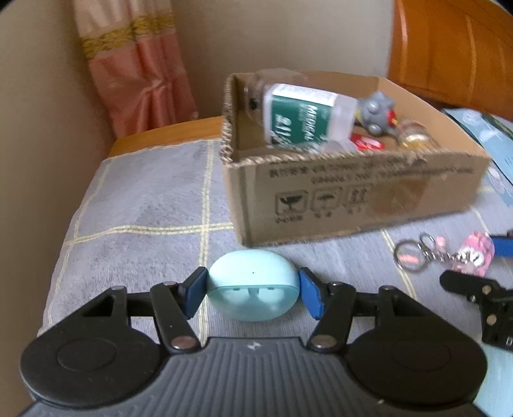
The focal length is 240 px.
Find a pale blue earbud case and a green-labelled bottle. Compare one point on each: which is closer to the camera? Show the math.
Pale blue earbud case: pixel (253, 284), depth ≈ 13.1 cm
Green-labelled bottle: pixel (301, 117), depth ≈ 20.0 cm
Compare the depths: 13.1 < 20.0
Answer: pale blue earbud case
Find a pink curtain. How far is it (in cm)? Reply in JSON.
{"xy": [141, 74], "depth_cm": 44.6}
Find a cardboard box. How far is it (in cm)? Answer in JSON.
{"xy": [353, 196], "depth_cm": 15.5}
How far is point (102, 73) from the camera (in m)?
0.407
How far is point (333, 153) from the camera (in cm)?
13.2
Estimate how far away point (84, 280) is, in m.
0.162
